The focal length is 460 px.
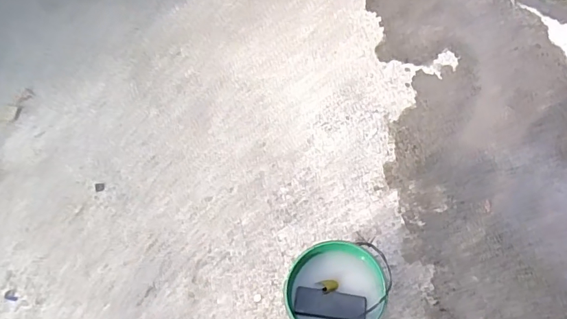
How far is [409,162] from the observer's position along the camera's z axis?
1319 millimetres

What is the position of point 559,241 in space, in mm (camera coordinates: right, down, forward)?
(751, 224, 1161)

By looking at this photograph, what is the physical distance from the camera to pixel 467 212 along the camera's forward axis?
1.228 meters

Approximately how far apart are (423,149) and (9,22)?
5.020ft

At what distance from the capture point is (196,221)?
1.339 m

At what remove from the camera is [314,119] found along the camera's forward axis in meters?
1.429

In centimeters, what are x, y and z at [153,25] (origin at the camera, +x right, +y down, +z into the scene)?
(-44.4, -46.8, 166.5)

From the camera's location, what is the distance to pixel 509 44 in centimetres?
143.0

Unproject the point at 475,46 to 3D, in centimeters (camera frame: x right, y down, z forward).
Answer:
(64.0, -37.8, 144.5)

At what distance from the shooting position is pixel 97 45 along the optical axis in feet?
5.452

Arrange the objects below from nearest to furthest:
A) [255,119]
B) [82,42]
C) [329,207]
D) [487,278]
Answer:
[487,278]
[329,207]
[255,119]
[82,42]

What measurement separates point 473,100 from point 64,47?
1383 millimetres

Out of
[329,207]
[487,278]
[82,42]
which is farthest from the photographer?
[82,42]

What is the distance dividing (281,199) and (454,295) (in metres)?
0.543

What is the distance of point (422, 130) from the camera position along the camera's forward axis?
135.3cm

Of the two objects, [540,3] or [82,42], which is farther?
[82,42]

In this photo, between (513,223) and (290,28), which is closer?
(513,223)

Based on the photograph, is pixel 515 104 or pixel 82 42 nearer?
pixel 515 104

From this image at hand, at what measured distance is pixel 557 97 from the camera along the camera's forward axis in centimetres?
131.8

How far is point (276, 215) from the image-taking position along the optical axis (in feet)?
4.330

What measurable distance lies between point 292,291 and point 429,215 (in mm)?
455

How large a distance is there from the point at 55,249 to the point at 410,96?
1113mm

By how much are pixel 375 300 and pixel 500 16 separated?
3.529 feet
